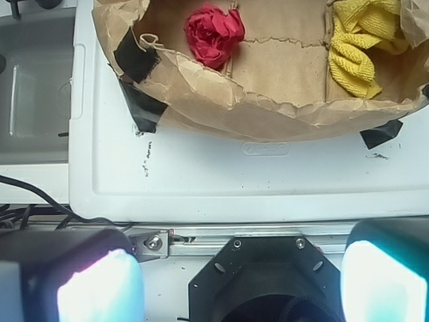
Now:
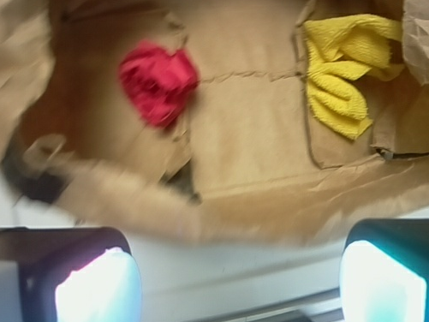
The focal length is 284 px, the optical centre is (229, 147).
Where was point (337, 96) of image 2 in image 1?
[351, 60]
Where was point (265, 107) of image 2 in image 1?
[293, 66]
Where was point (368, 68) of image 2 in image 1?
[379, 39]
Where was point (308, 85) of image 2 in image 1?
[330, 51]
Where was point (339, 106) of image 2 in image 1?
[352, 68]
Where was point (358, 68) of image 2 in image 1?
[371, 40]
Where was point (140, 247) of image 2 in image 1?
[183, 158]
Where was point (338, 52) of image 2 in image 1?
[356, 26]
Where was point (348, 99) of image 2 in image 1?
[359, 63]
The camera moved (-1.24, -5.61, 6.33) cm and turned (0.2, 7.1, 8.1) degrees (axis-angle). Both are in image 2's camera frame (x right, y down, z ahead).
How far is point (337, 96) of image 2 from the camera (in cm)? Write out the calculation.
Match in image 1: (351, 60)
Lens distortion: small
Without the rotation = (351, 60) rotated by (-0.2, -7.1, -8.1) degrees = (299, 51)
Parallax in y = 51 - 96 = -45 px
Pixels from centre = 51 - 147 = -96 px
Depth = (focal length * move down - pixels from centre * move ahead) / parallax = (284 * (-5.61) - (-96) * 6.33) / (-45) = (-1593.24 - (-607.68)) / (-45) = -985.56 / (-45) = 21.9 cm
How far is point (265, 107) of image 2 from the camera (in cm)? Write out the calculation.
Match in image 1: (293, 66)
Lens distortion: small
Without the rotation = (293, 66) rotated by (-0.2, -7.1, -8.1) degrees = (245, 63)
Parallax in y = 63 - 107 = -44 px
Pixels from centre = 63 - 147 = -84 px
Depth = (focal length * move down - pixels from centre * move ahead) / parallax = (284 * (-5.61) - (-84) * 6.33) / (-44) = (-1593.24 - (-531.72)) / (-44) = -1061.52 / (-44) = 24.1 cm
